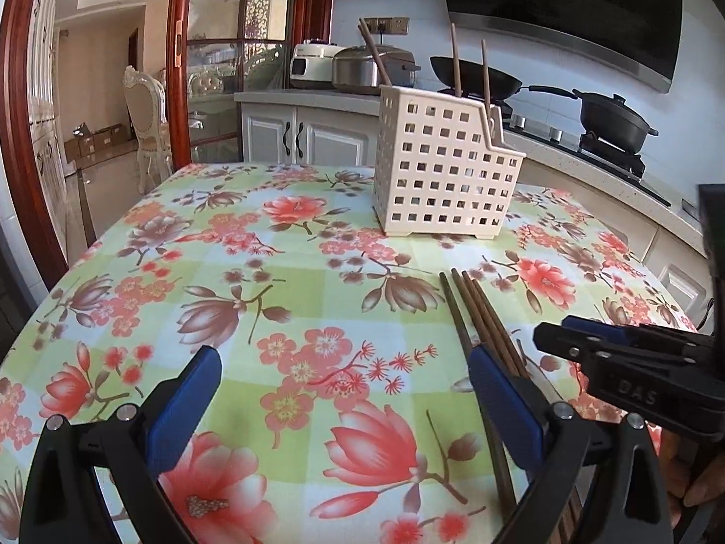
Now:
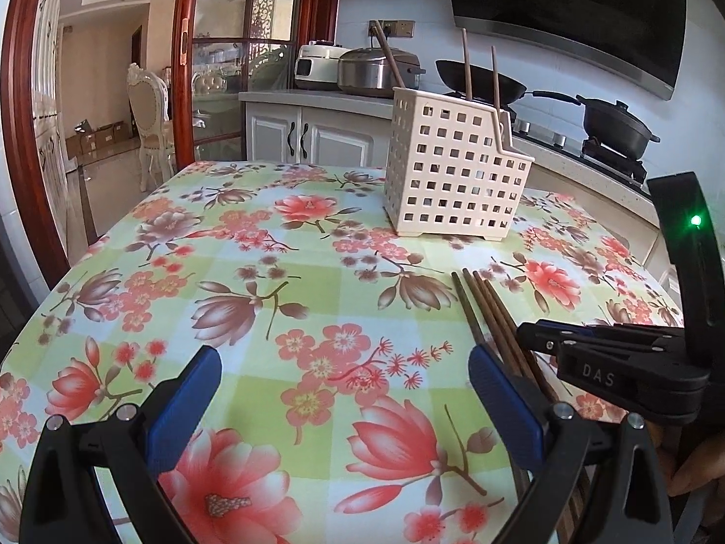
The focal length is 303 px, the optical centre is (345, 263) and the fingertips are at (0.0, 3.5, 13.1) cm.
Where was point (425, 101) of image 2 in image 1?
[409, 98]
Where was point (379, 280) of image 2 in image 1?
[365, 282]
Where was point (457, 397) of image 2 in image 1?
[440, 402]
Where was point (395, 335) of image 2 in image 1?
[377, 338]
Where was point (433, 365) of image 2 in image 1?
[416, 368]
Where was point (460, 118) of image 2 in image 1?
[447, 115]
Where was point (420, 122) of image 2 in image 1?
[405, 120]
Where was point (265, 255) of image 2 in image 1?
[251, 259]
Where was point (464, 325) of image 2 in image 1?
[451, 327]
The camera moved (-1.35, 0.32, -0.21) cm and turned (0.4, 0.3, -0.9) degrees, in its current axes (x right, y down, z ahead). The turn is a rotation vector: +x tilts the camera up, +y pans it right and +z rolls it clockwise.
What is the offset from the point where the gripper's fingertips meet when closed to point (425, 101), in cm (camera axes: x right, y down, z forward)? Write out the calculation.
Match in image 1: (409, 98)
Lens distortion: too large to triangulate
Depth by eye: about 22.7 cm
Right of the camera: about 6.9 cm
Down from the camera: about -14.0 cm
Offset = (right, down, depth) - fingertips = (6.9, -14.0, 22.7) - (0.0, 3.5, 13.1) = (6.9, -17.5, 9.6) cm
Between the fingers? no
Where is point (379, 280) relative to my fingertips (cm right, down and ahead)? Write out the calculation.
Match in image 1: (365, 282)
Lens distortion: small
With the camera's turn undone = (365, 282) rotated by (-0.4, -0.3, 0.9) degrees = (363, 284)
Disparity in x = 363 - 379 = -16 px
Pixels from centre = 363 - 345 = 18 px
Depth = (focal length * move right - pixels from centre * move ahead) / disparity = (303 * (-1.35) - 18 * (-0.21)) / (-16) = (-409.05 - (-3.78)) / (-16) = -405.27 / (-16) = 25.3 cm
Right of the camera = (x - centre x) * depth / focal length = (379 - 345) * 25.3 / 303 = 2.8 cm
Down from the camera = (y - centre y) * depth / focal length = (280 - 263) * 25.3 / 303 = 1.4 cm
Offset = (right, down, depth) - fingertips = (2.8, 1.4, 25.3) - (0.0, 3.5, 13.1) = (2.8, -2.1, 12.2) cm
Between the fingers? no
